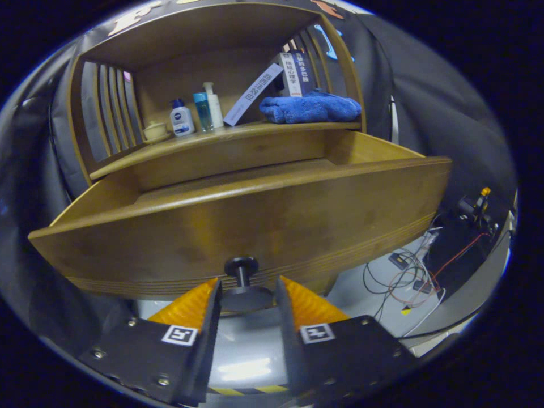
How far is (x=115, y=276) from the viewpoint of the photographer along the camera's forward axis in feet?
0.412

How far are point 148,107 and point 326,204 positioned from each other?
66.2 centimetres

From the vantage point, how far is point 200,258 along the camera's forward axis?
13.1cm

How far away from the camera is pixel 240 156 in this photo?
0.404m

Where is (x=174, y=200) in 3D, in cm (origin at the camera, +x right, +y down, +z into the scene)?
(-6.1, -0.3, 10.5)

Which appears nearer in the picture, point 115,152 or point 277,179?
point 277,179

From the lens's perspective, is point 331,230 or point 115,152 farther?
point 115,152

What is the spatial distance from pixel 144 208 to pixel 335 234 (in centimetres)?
14.7

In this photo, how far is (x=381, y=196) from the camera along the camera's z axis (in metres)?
0.139

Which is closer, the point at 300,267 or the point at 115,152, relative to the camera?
the point at 300,267

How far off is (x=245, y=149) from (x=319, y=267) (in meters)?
0.327

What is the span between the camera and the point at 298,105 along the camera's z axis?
27.2 centimetres

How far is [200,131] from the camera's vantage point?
47.1cm

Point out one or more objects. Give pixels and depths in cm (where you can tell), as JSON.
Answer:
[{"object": "drawer knob", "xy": [242, 277]}, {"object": "desk", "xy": [224, 136], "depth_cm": 26.5}]

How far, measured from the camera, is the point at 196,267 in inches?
5.36

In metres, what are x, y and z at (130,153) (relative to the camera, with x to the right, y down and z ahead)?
(-0.376, -0.163, 0.376)

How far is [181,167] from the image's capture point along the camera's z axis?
382 mm
